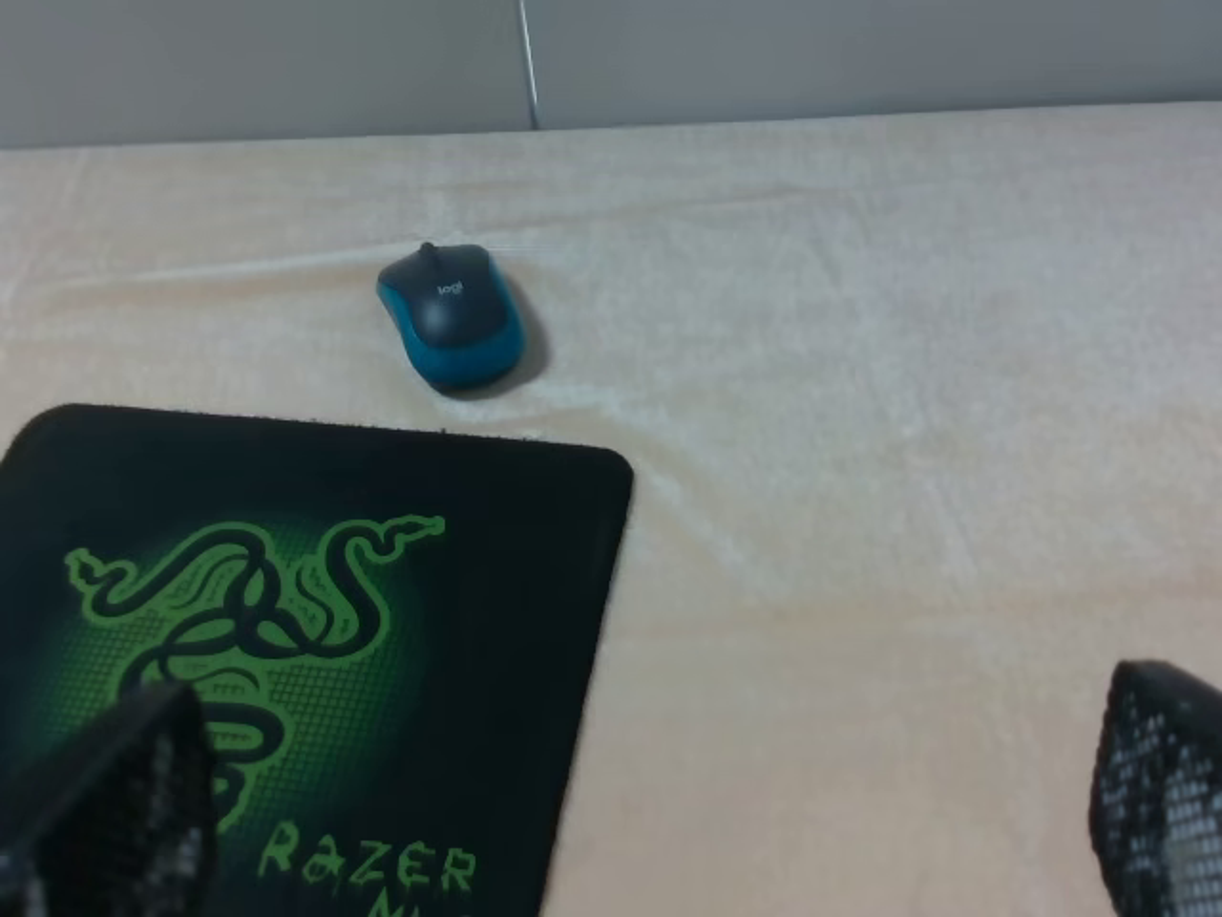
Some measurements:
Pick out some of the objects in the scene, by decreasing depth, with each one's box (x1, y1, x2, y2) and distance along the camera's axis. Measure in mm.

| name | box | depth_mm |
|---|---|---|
| blue black computer mouse | [378, 243, 525, 390] | 507 |
| black green mouse pad | [0, 407, 632, 917] | 435 |

